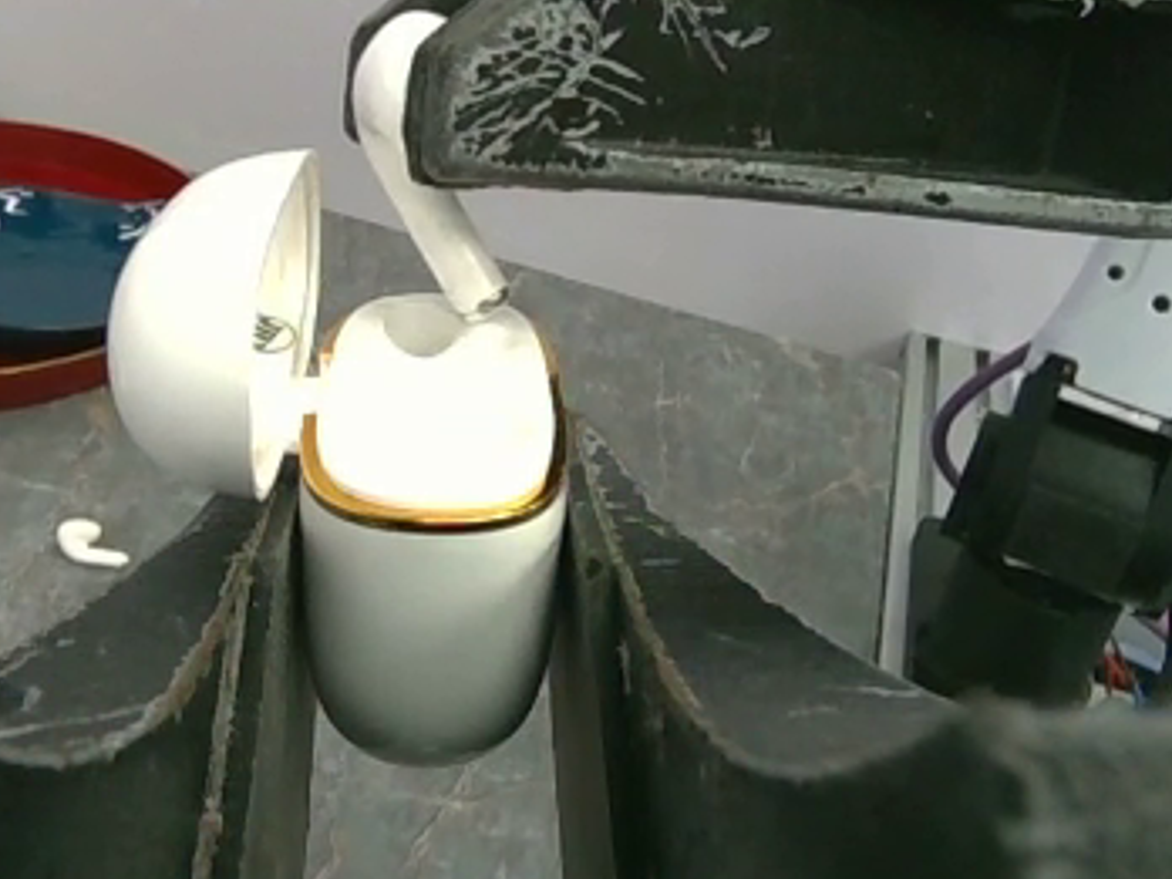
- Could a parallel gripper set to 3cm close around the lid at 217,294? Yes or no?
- Yes.
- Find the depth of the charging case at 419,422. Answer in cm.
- 11.3cm.
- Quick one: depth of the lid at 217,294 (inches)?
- 4.8in.
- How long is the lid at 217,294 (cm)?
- 3.1cm.
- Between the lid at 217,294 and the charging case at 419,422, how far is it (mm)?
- 23mm.
